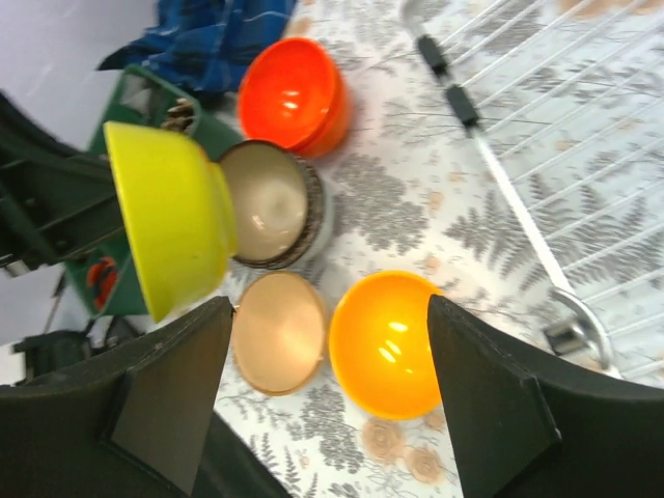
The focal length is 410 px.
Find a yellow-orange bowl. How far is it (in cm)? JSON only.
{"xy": [381, 360], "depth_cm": 34.7}
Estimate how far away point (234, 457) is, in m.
0.451
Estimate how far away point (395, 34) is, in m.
0.429
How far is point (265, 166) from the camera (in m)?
0.390
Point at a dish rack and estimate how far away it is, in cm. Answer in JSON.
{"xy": [577, 77], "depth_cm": 32.2}
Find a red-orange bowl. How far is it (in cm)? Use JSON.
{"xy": [288, 87], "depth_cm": 42.2}
